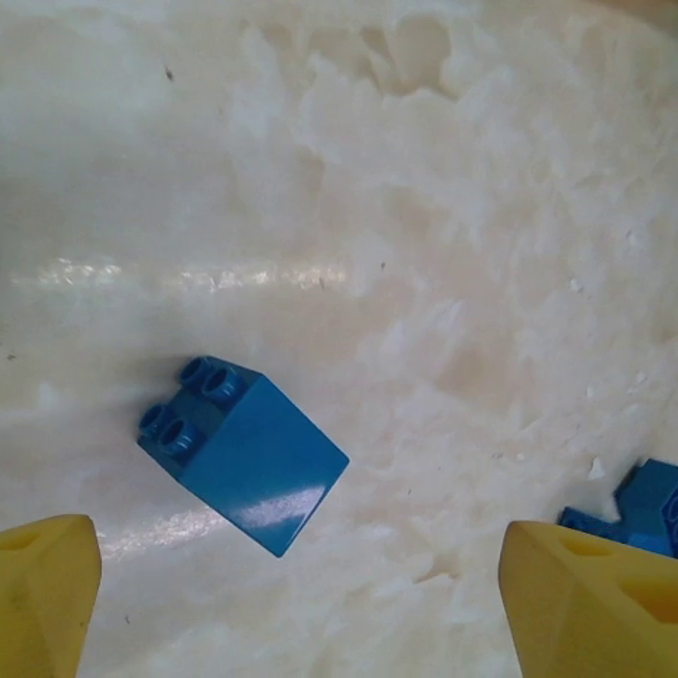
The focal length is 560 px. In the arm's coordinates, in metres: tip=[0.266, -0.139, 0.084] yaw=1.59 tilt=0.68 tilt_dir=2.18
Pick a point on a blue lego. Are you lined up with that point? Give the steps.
Blue lego: at (230, 437)
Spot straight below the gripper: (201, 478)
Gap right in the image ≈ 0.007 m
Gap up in the image ≈ 0.009 m
Image right, in the arm's axes = (cos(yaw), sin(yaw)) = (cos(1.59), sin(1.59)) = (-0.019, 1.000)
Image up, in the arm's axes = (-sin(yaw), cos(yaw)) = (-1.000, -0.019)
Move = gap right * image right + gap up * image up = 0.007 * (-0.019, 1.000) + 0.009 * (-1.000, -0.019) = (-0.009, 0.007) m
New position = tip + move = (0.266, -0.139) + (-0.009, 0.007) = (0.257, -0.132) m
Distance to move = sqrt((-0.009)^2 + 0.007^2) = 0.011 m
Lined up (within 0.02 m)? 0.011 < 0.02, so yes
